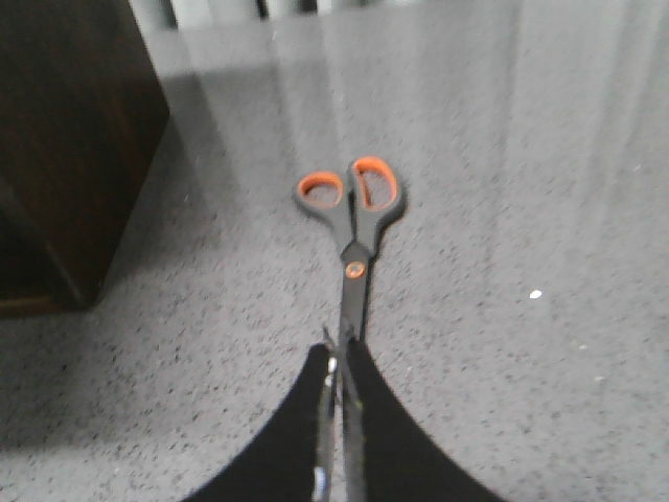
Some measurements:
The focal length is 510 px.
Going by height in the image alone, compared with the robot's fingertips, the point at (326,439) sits lower.
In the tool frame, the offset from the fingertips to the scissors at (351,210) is 0.012 meters right, 0.034 meters down and 0.237 meters forward.
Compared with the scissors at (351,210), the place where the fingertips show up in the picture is lower.
